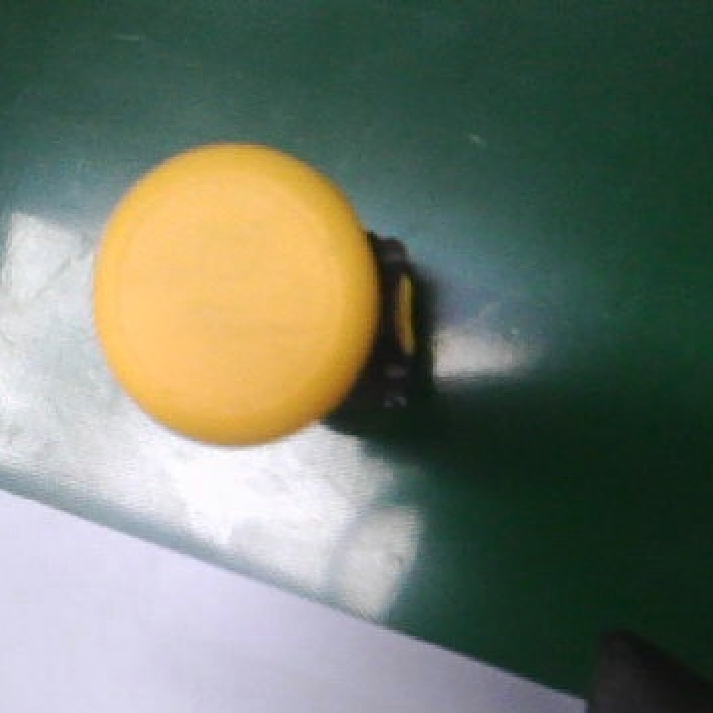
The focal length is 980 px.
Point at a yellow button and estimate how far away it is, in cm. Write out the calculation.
Pixel: (237, 267)
Edge pixels: (237, 145), (237, 443)
Apparent size = 443 − 145 = 298 px
Actual size ≈ 3.3 cm
Depth = focal length × actual size ÷ apparent size = 980 × 3.3 ÷ 298 = 10.9 cm
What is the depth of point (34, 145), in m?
0.206
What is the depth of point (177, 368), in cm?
10.8
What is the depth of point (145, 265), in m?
0.108
